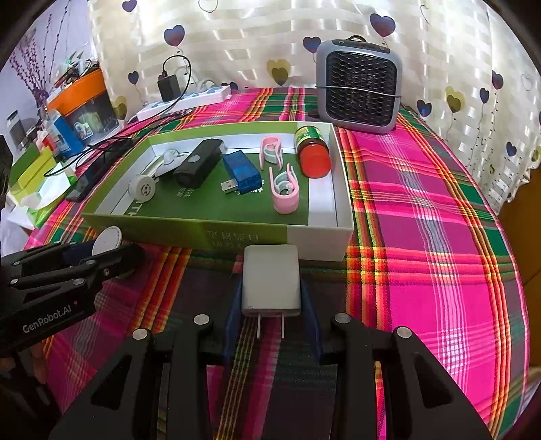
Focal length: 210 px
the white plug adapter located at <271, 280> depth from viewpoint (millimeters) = 111
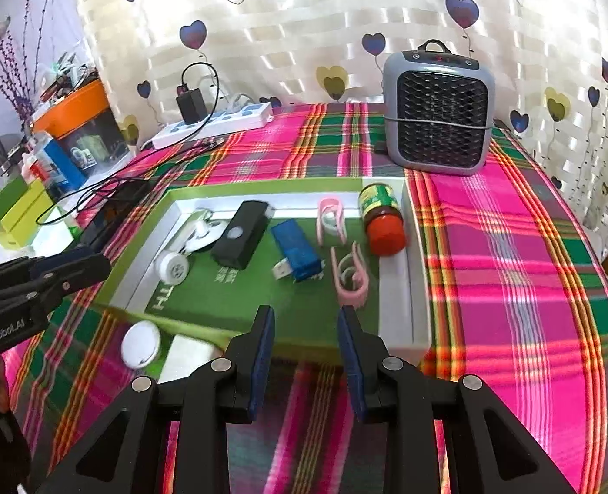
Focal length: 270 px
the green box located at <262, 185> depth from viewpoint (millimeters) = 238
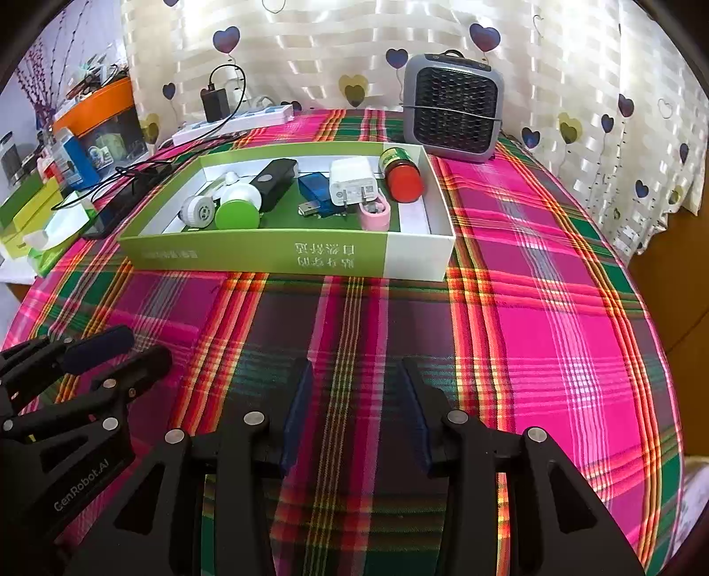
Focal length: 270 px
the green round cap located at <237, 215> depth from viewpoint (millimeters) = 172
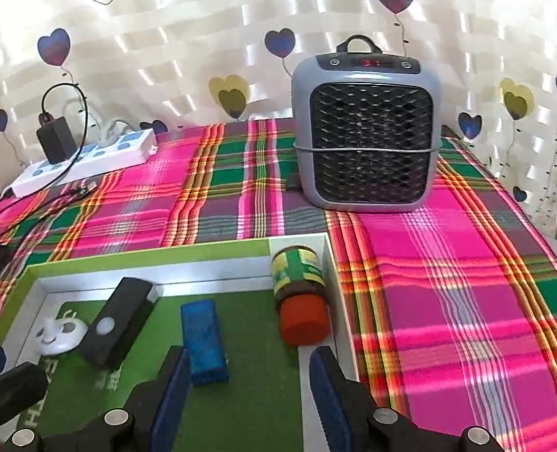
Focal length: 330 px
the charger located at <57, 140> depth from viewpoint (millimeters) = 391
